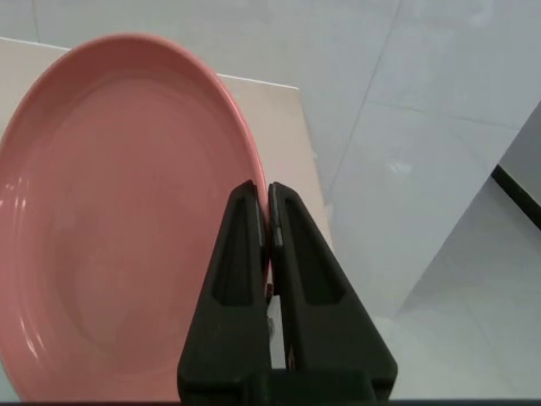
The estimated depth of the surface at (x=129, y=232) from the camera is 16.4 cm.
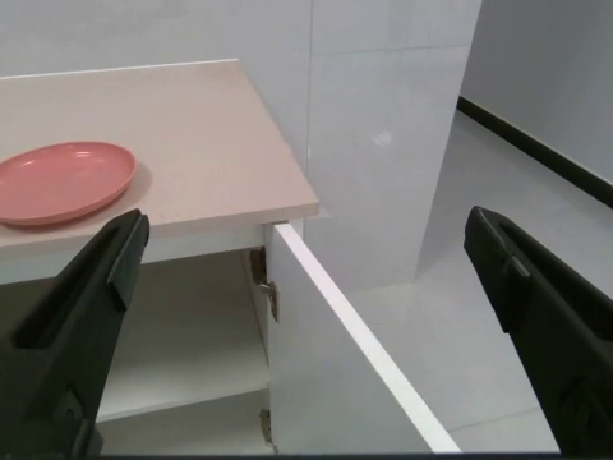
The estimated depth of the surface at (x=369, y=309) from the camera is 128.5 cm.
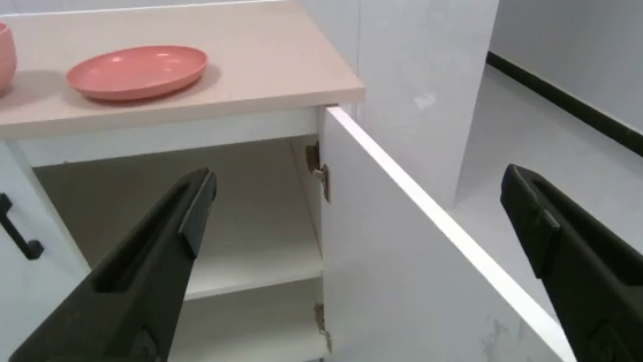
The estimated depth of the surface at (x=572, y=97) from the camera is 178.3 cm.
